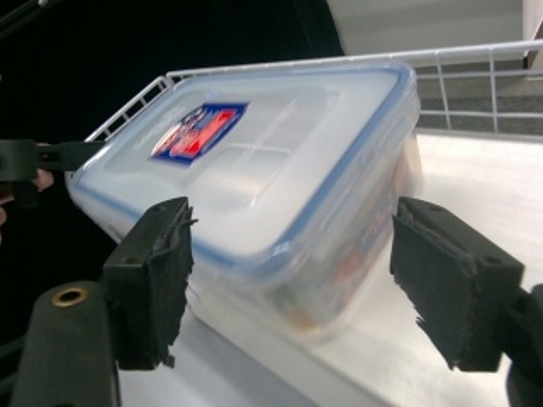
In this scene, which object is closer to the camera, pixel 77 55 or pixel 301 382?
pixel 301 382

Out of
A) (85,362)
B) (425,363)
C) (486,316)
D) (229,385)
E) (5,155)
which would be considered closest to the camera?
(85,362)

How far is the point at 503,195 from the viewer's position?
1.332ft

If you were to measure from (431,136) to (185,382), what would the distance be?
44.3 centimetres

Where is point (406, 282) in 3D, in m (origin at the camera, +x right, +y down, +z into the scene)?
(0.034, 0.020, 0.095)

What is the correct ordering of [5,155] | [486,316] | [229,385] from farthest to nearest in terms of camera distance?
[229,385] > [5,155] > [486,316]

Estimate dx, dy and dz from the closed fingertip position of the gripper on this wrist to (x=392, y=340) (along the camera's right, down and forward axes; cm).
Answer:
(10.6, 11.9, 22.8)

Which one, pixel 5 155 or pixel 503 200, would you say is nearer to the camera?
pixel 5 155

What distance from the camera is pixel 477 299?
0.224 feet

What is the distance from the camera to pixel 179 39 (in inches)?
30.80

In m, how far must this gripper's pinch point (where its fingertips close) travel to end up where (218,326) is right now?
0.365

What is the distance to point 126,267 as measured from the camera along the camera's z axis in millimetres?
66

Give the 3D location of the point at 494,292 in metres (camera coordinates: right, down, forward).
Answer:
(0.040, 0.016, 0.068)

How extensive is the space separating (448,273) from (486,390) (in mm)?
280

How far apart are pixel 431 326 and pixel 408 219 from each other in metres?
0.025

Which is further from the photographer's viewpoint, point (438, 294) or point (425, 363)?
point (425, 363)

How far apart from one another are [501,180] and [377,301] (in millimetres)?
202

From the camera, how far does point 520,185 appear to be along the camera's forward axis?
0.406 metres

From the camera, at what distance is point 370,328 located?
35.6 cm

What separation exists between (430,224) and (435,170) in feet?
1.381

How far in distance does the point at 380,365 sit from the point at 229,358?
16.8 cm

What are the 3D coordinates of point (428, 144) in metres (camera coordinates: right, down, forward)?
(0.211, -0.079, 0.502)

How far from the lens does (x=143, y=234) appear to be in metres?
0.079

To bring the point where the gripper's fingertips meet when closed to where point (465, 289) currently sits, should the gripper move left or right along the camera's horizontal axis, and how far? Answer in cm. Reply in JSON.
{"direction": "right", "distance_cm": 3.1}

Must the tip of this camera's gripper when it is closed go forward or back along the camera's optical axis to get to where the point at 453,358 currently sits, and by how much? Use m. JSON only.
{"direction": "back", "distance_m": 0.038}

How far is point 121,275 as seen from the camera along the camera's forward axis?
0.216ft

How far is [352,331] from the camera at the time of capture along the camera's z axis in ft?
1.189
